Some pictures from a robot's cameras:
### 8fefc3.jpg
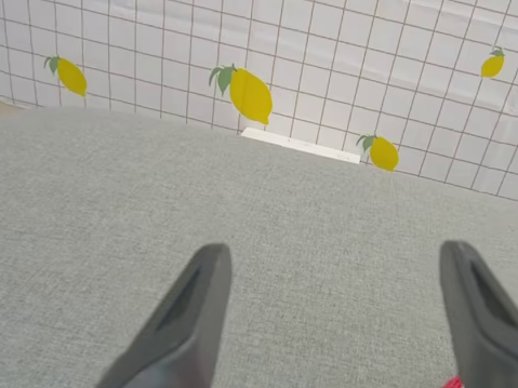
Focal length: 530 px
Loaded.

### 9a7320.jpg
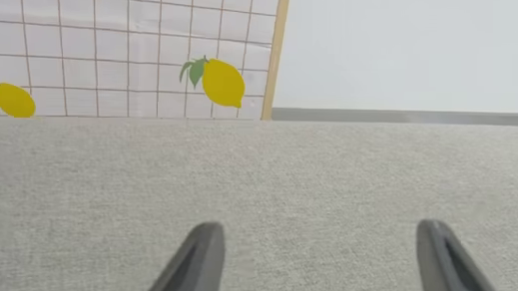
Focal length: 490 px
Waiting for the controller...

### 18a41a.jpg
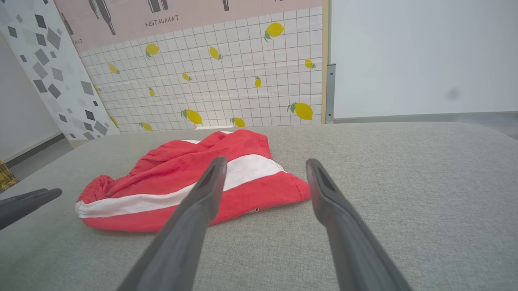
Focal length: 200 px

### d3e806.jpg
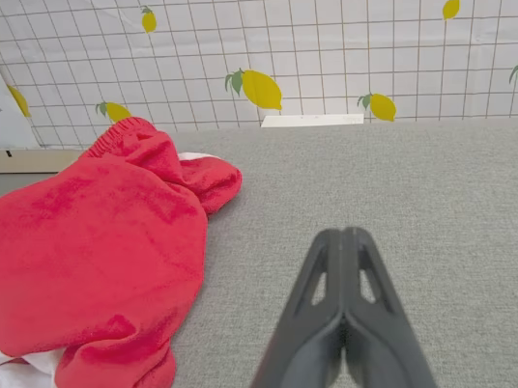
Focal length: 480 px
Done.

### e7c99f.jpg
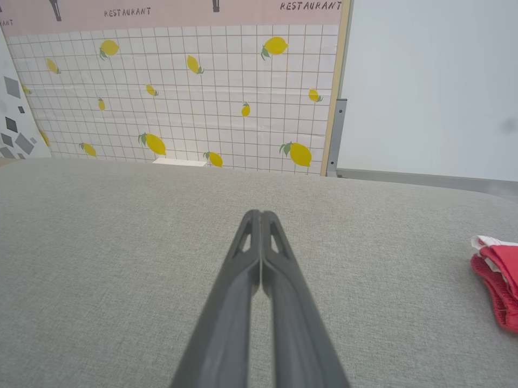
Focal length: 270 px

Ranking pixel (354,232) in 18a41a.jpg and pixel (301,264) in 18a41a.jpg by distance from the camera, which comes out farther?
pixel (301,264) in 18a41a.jpg
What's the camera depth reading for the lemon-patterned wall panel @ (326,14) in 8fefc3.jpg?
85.0 cm
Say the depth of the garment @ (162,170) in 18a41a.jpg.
30.2 cm
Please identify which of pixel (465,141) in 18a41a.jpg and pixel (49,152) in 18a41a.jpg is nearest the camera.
pixel (465,141) in 18a41a.jpg
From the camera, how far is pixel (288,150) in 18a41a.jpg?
37.0 cm
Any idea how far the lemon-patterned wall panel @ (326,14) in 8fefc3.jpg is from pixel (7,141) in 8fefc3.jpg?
58.4 cm
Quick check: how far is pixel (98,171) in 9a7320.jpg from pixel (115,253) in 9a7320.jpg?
7.9 cm
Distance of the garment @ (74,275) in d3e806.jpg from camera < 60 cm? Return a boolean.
true
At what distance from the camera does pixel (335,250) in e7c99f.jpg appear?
31.5 cm
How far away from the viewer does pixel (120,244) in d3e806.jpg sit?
31.0 cm
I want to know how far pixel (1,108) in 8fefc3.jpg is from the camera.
107.0 cm
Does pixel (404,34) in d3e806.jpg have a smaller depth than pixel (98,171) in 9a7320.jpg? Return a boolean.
false
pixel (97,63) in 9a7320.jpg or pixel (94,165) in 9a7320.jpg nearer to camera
pixel (94,165) in 9a7320.jpg
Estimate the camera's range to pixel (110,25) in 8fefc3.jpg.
94.5 cm
